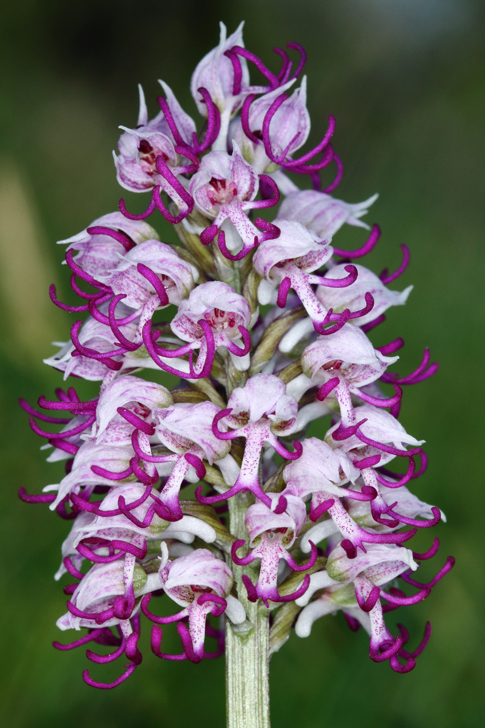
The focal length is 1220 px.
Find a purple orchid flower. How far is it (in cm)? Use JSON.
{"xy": [257, 429], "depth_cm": 13.9}
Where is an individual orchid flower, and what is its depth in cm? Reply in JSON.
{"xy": [368, 597], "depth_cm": 14.5}
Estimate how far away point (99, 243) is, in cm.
15.3
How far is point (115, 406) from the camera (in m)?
0.142
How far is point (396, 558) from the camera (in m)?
0.145
